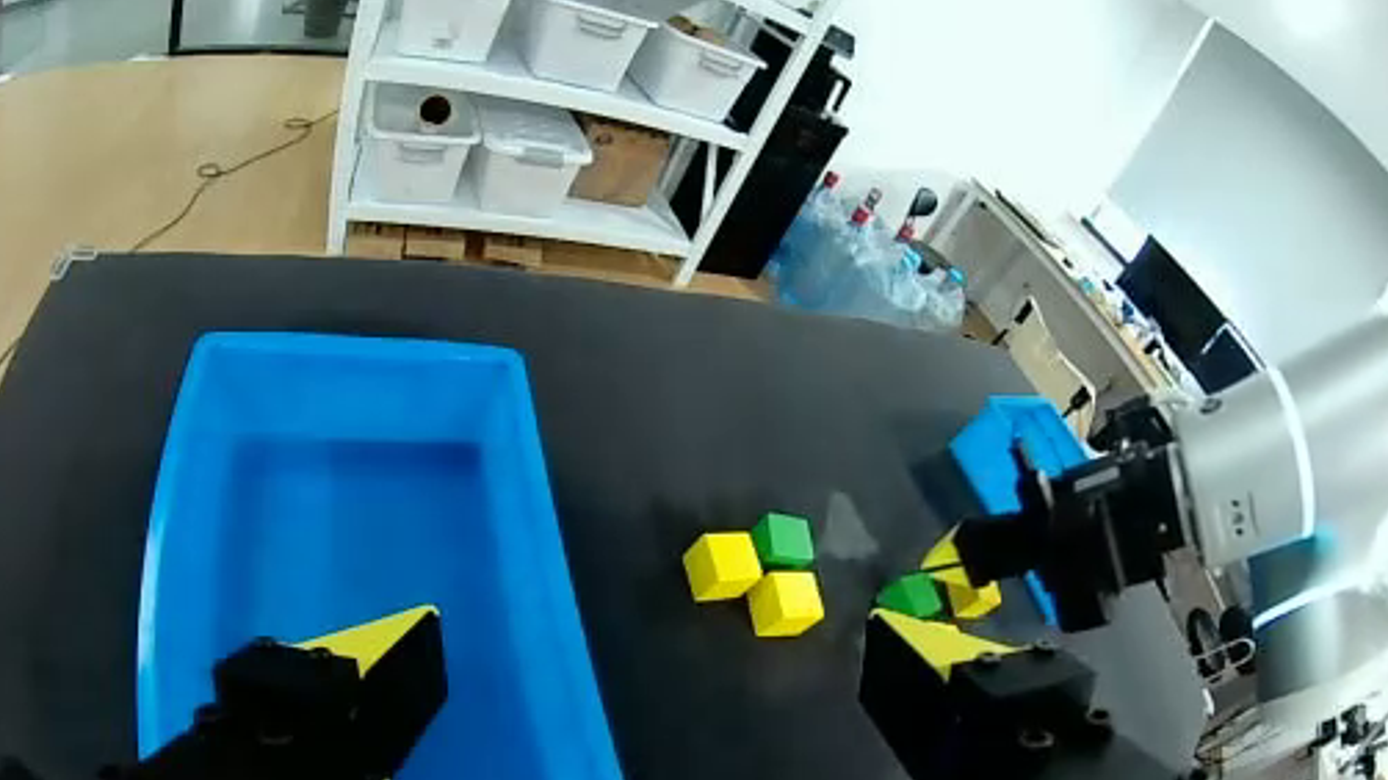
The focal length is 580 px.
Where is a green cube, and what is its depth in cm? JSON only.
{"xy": [781, 537], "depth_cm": 34.2}
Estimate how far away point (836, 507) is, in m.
0.424
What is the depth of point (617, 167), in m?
1.632
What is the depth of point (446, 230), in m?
1.546
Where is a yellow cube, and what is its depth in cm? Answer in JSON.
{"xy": [720, 560], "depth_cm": 31.4}
